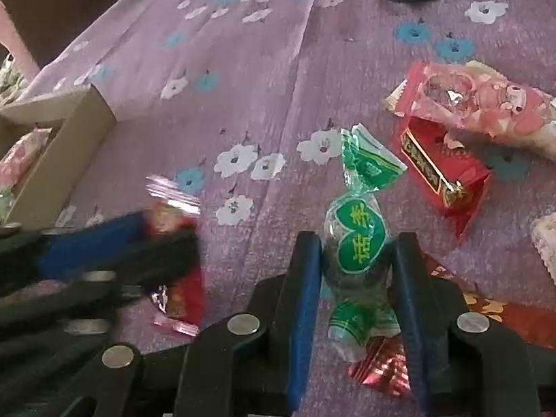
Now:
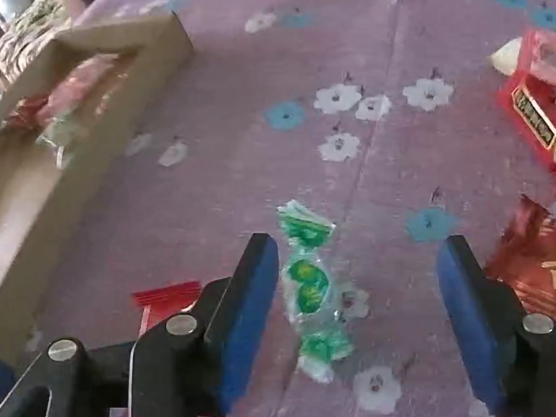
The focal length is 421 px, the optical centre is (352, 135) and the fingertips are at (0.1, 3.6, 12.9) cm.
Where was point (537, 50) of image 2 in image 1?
[422, 86]
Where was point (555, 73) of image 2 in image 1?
[441, 110]
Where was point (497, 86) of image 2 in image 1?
[391, 130]
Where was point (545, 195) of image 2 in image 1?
[440, 244]
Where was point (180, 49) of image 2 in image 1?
[99, 121]
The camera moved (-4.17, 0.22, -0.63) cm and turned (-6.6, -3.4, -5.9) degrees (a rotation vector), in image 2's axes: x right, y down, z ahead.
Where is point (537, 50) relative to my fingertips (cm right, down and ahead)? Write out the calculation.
Same point in image 1: (422, 86)
Lens distortion: too large to triangulate
Depth: about 17.7 cm
Right of the camera: about 8.5 cm
Down from the camera: about -3.9 cm
Offset = (right, down, depth) - fingertips = (8.5, -3.9, 17.7) - (0.1, 3.6, 12.9) = (8.4, -7.5, 4.8) cm
Would closing now pinch that exact spot? no
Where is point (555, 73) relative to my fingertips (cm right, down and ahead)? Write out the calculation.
Same point in image 1: (441, 110)
Lens distortion: too large to triangulate
Depth: about 16.9 cm
Right of the camera: about 9.0 cm
Down from the camera: about -2.7 cm
Offset = (right, down, depth) - fingertips = (9.0, -2.7, 16.9) - (0.1, 3.6, 12.9) = (8.9, -6.3, 4.0) cm
Would closing now pinch that exact spot? no
